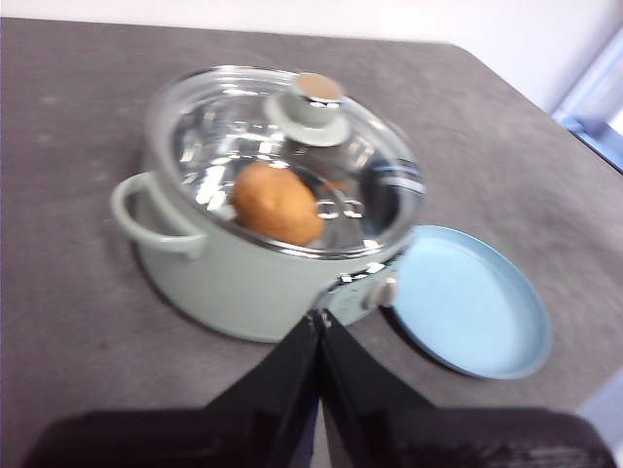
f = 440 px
<question>For this photo, is point [33, 202] or point [334, 144] closer to the camera?
1) point [33, 202]
2) point [334, 144]</question>
<answer>2)</answer>
<question>How far back from the lens is point [441, 224]?
1) 60.2 centimetres
2) 35.8 centimetres</question>
<answer>1)</answer>
<question>Which of the oval orange-brown potato at [277, 204] or point [607, 368] is the shorter distance from the camera?
1) point [607, 368]
2) the oval orange-brown potato at [277, 204]</question>
<answer>2)</answer>
<question>From the camera's point of view, which is nearer: point [106, 189] or point [9, 269]?
1) point [106, 189]
2) point [9, 269]</question>
<answer>2)</answer>
<question>camera to point [307, 257] distance pls
1) 16.2 centimetres
2) 30.0 centimetres
3) 55.8 centimetres
4) 8.7 centimetres</question>
<answer>2)</answer>
